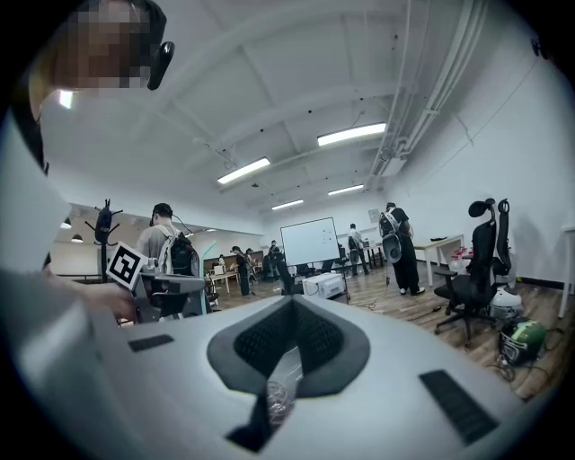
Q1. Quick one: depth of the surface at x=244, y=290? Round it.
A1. Maybe 392 cm.

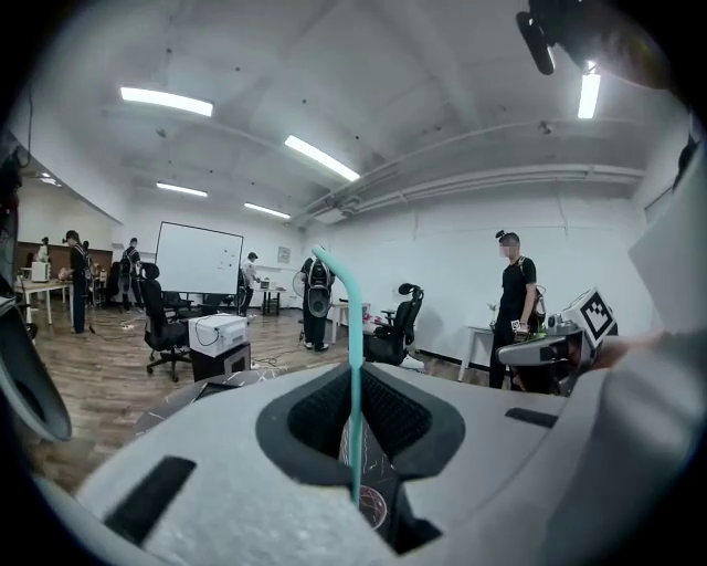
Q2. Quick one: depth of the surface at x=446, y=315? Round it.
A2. Maybe 253 cm.

